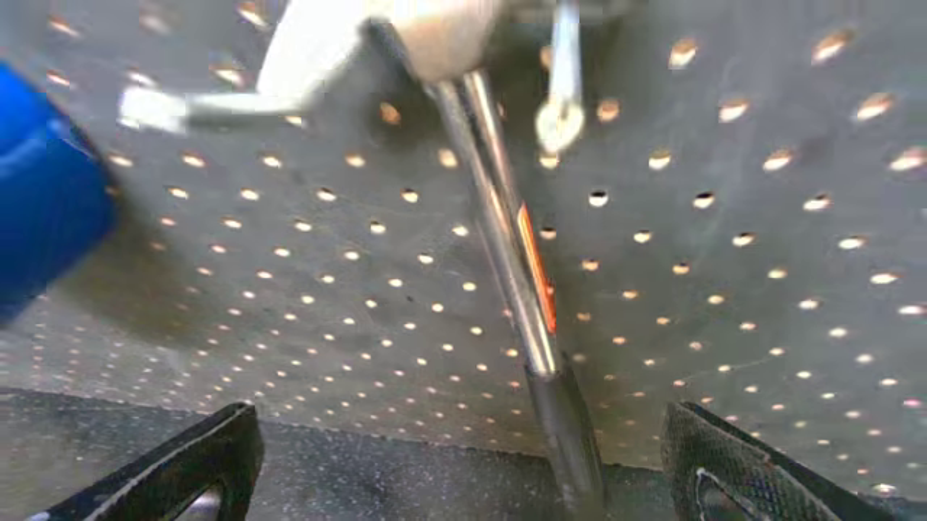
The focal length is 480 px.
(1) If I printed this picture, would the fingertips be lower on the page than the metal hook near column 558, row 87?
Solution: Yes.
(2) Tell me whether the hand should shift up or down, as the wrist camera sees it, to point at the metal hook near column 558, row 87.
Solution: From the wrist cam's viewpoint, getting the tool on the metal hook near column 558, row 87 means going up.
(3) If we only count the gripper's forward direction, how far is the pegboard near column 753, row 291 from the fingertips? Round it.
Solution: In the pointing direction, the distance still to close between the jaws and the pegboard near column 753, row 291 is 5 centimetres.
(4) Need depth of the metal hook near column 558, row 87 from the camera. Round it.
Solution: The distance between the lens and the metal hook near column 558, row 87 is 10 centimetres.
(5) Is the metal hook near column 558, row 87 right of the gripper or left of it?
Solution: For alignment with the metal hook near column 558, row 87, the direction of travel is right.
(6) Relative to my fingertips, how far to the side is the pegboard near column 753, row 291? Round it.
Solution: The lateral offset of the pegboard near column 753, row 291 from the gripper fingertips is 9 centimetres to the right.
